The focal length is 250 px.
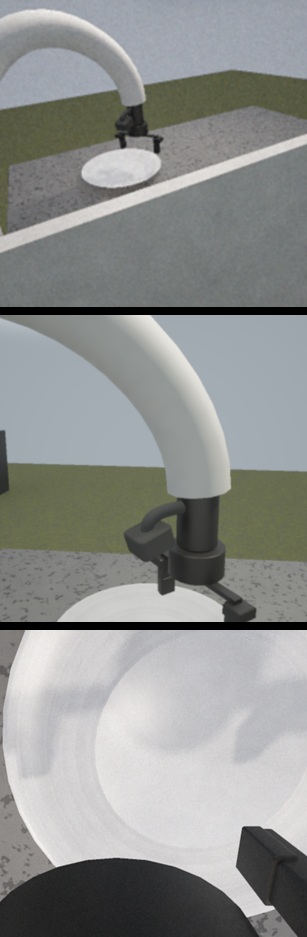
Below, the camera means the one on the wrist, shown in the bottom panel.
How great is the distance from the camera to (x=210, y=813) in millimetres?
189

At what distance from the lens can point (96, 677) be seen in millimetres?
146

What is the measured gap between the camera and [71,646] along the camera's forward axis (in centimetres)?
13.2

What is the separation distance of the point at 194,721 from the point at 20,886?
0.480ft

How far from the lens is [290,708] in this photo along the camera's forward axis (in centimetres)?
17.3

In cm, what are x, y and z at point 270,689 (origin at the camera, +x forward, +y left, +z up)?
(16.8, -7.2, 5.9)

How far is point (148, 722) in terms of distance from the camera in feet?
0.533

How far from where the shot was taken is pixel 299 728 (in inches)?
7.02

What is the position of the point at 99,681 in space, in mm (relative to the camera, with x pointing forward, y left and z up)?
(148, 34, 63)

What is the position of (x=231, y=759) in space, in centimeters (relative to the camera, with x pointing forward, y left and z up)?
(17.8, -5.2, 1.6)

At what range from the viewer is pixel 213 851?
0.649 feet

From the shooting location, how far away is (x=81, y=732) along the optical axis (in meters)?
0.155

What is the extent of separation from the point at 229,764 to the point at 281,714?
0.044m

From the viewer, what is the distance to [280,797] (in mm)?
193
